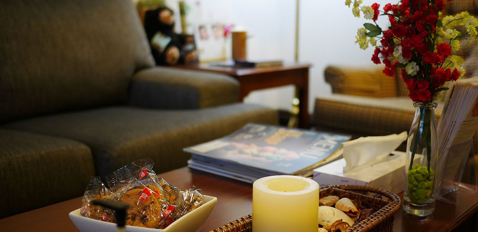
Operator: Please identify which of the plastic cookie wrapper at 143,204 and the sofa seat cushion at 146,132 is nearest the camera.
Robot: plastic cookie wrapper
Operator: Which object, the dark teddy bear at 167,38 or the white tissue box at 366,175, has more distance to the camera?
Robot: dark teddy bear
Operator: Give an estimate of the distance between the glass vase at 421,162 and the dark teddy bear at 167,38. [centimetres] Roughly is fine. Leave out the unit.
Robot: 138
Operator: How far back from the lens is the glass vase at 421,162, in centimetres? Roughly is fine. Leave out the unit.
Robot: 112
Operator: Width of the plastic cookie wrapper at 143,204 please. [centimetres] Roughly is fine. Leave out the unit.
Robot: 8
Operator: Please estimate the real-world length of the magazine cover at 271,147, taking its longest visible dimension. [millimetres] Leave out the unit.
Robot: 320
